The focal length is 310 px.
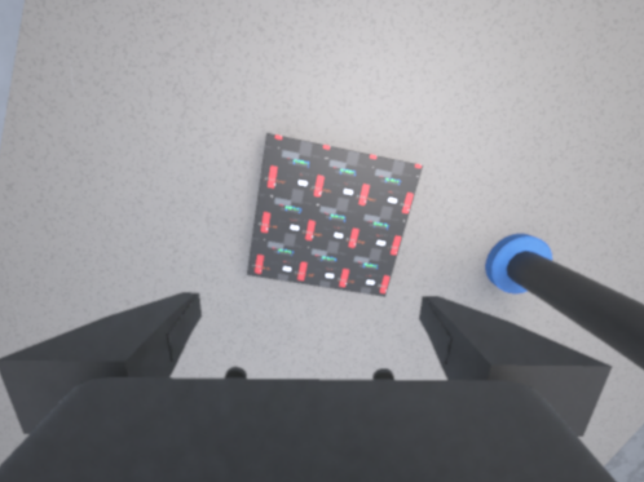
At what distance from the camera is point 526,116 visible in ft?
1.327

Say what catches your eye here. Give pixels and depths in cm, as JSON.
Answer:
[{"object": "box", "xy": [330, 216], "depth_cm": 40.1}]

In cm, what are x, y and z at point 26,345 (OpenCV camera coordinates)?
(-44.6, 15.8, 46.0)

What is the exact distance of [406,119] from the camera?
1.300ft

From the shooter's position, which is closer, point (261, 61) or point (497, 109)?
point (261, 61)

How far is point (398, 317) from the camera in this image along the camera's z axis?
48.4cm

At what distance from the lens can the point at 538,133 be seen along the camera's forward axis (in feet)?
1.352

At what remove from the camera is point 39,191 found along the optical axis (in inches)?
15.55

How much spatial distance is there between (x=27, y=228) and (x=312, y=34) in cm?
44.7

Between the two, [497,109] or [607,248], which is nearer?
[497,109]

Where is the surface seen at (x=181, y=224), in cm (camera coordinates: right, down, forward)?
(-19.2, -2.3, 41.9)

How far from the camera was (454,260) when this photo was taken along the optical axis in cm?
46.0

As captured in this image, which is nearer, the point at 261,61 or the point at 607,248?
the point at 261,61

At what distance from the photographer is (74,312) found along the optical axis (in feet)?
1.470

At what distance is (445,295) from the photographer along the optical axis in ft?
1.565

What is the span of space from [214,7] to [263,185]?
20.5cm

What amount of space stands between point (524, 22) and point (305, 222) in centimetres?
35.8

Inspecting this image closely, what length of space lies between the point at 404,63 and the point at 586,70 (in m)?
0.235
